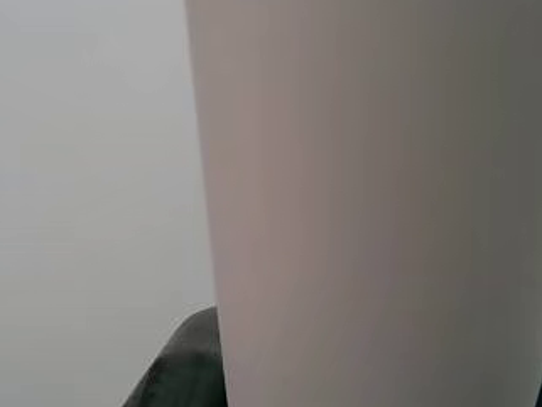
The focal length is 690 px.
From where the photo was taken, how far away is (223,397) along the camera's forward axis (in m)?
0.067

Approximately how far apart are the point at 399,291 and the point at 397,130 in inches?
0.54

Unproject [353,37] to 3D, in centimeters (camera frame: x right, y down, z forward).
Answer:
(0.7, -1.3, 5.6)

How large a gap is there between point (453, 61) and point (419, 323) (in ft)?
0.071

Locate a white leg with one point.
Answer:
(411, 179)

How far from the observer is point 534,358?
5.9 cm

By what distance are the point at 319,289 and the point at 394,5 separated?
2.3cm

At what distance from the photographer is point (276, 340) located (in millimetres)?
57

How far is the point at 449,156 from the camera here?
5.7 cm

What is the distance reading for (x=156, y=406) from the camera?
6.3 centimetres

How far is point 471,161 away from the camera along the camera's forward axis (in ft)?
0.188

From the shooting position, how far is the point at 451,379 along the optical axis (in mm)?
55

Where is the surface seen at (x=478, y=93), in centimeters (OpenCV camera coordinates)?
(1.7, -0.9, 5.7)

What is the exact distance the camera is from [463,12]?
55mm
